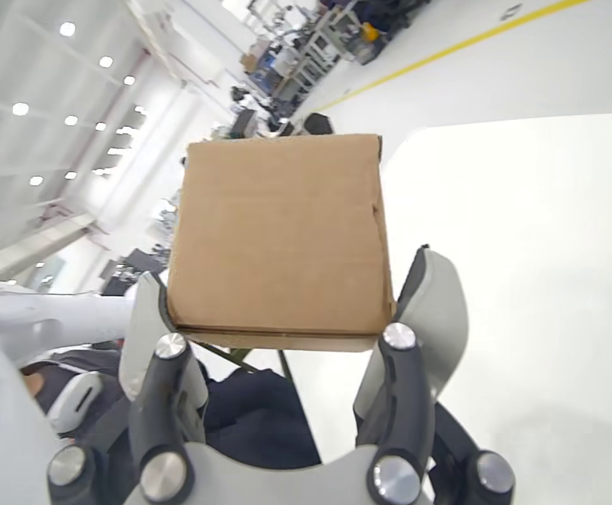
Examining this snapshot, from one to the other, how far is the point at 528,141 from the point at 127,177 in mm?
7480

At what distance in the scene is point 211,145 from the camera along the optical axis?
12.5 centimetres

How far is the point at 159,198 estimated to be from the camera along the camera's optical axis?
6.675 meters

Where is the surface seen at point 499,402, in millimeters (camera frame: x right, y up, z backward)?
(196, -152, -303)

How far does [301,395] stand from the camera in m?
0.558

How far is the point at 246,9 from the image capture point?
5414mm

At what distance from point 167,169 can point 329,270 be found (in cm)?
749.8

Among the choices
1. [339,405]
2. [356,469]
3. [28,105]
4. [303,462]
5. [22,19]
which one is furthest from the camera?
[28,105]

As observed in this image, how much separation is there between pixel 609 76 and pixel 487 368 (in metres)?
1.472

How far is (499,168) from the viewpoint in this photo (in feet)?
1.548

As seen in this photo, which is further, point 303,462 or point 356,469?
point 303,462

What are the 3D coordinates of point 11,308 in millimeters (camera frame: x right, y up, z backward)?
(-448, -84, -423)

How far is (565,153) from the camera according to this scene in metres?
0.391

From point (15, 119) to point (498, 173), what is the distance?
657.3 centimetres

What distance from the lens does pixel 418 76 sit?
8.116 feet

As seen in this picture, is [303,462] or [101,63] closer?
[303,462]

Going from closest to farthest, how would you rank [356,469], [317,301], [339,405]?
1. [356,469]
2. [317,301]
3. [339,405]

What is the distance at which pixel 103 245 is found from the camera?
6168 millimetres

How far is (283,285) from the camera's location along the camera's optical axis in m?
0.105

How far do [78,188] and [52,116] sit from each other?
59.77 inches

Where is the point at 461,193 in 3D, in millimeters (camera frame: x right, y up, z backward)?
(254, 98, -511)

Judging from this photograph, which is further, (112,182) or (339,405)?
(112,182)

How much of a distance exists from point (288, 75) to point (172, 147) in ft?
10.233
